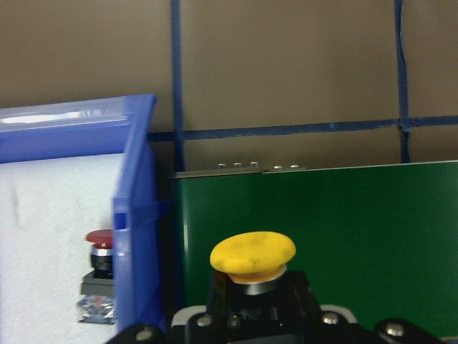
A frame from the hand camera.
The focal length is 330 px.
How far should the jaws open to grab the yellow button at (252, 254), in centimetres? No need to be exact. To grasp the yellow button at (252, 254), the gripper must open about 4 cm.
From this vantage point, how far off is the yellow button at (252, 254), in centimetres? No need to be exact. Measured from the camera, the yellow button at (252, 254) is 15 cm away.
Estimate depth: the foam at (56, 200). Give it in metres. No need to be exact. Along the camera's viewing axis, the foam at (56, 200) is 0.33 m out.
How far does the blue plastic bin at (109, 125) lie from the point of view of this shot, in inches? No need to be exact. The estimated depth of the blue plastic bin at (109, 125) from the camera is 12 in.
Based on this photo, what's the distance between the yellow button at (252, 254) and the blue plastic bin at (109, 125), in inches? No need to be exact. The estimated distance from the blue plastic bin at (109, 125) to the yellow button at (252, 254) is 8 in.
